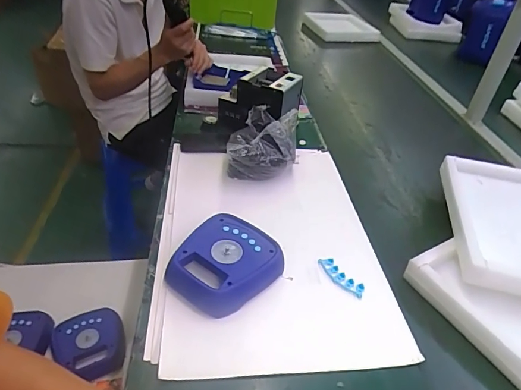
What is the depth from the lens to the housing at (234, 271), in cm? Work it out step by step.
Edges: (256, 227), (194, 306)
Actual size parallel to the image plane ~ 16.8 cm
Size in pixels = sqrt((256 - 194)**2 + (306 - 227)**2) = 100 px
Focal length ~ 380 px
Distance = focal length * actual size / size in pixels = 380 * 16.8 / 100 = 63.8 cm
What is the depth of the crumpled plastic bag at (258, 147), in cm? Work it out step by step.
Edges: (262, 105), (262, 180)
Actual size parallel to the image plane ~ 17.2 cm
Size in pixels = 180 - 105 = 75 px
Distance = focal length * actual size / size in pixels = 380 * 17.2 / 75 = 87.1 cm
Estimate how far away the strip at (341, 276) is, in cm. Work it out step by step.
Edges: (318, 259), (362, 295)
Actual size parallel to the image plane ~ 9.9 cm
Size in pixels = sqrt((362 - 318)**2 + (295 - 259)**2) = 57 px
Distance = focal length * actual size / size in pixels = 380 * 9.9 / 57 = 66.0 cm
